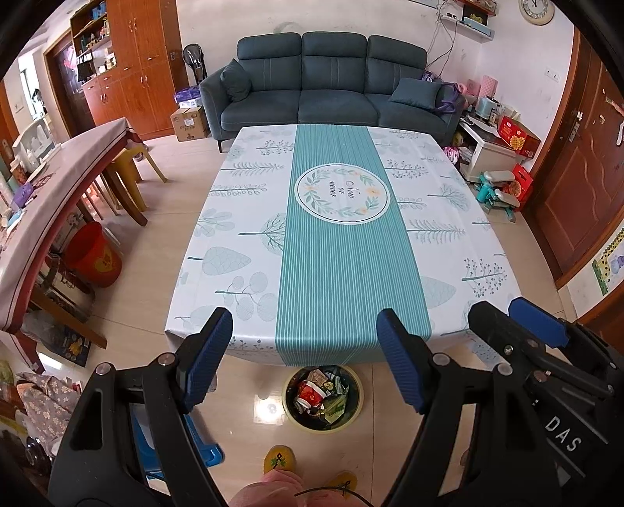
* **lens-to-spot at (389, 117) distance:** 1.50 m.
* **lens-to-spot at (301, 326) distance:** 0.32 m.
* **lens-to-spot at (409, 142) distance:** 0.66 m.
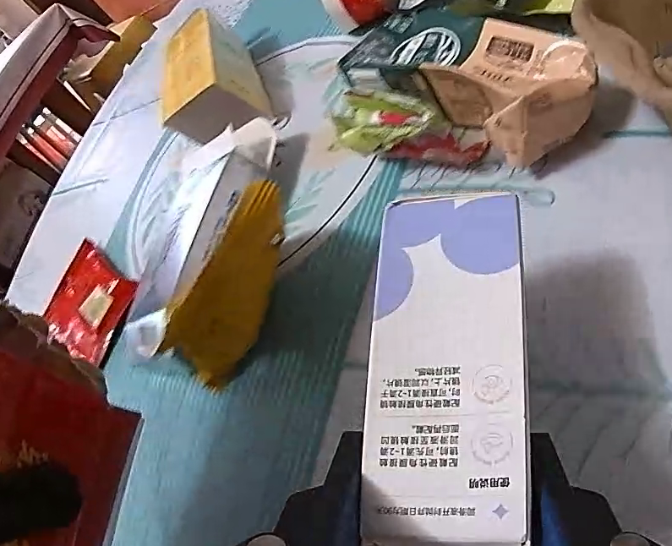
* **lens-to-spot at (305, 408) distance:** 0.20 m.
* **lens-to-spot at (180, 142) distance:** 0.36 m.
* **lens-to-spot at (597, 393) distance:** 0.15 m.
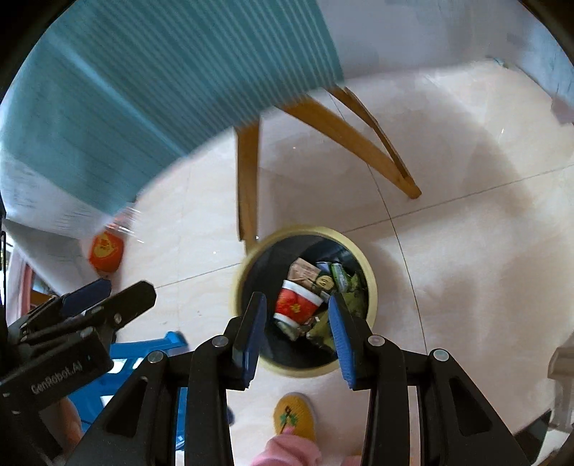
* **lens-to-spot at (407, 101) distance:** 0.67 m.
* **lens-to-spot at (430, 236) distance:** 0.51 m.
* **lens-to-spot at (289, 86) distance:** 0.10 m.
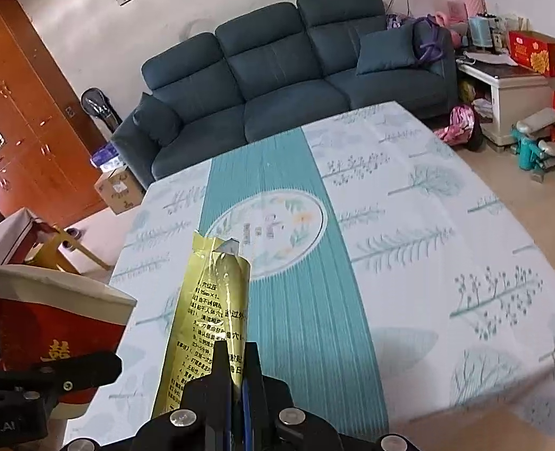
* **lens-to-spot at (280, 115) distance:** 1.70 m.
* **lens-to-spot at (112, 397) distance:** 0.34 m.
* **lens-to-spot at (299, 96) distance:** 1.81 m.
